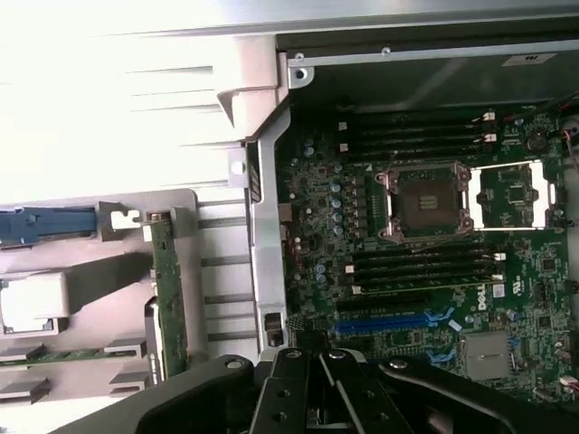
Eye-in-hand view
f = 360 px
the cpu socket at x=425, y=196 measured width (cm): 8.2
estimated depth of the cpu socket at x=425, y=196 (cm): 35.4
the motherboard observed depth (cm): 35.4
